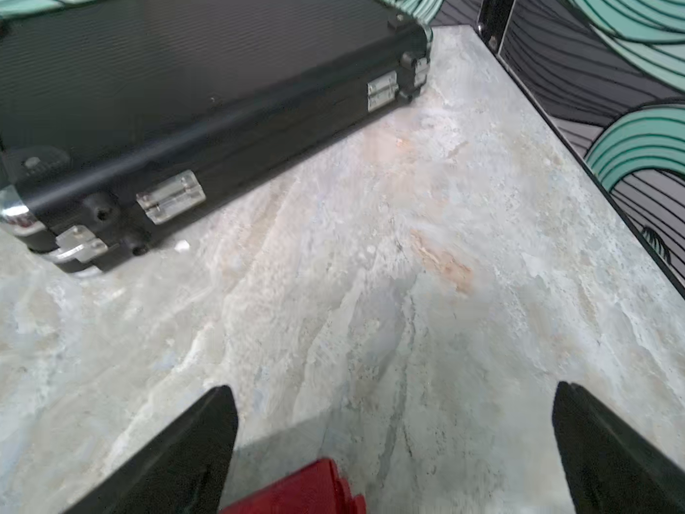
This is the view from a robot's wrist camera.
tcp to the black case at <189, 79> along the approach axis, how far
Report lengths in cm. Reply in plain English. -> The gripper's remaining advance to be level with the black case at <189, 79> is 17.3 cm.
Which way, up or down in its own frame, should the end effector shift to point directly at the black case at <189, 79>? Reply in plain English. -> In the gripper's frame, pointing straight at the black case at <189, 79> requires the gripper to move up.
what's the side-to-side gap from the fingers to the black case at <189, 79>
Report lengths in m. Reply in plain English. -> In the left-right direction, the black case at <189, 79> is displaced from the claw by 0.136 m left.
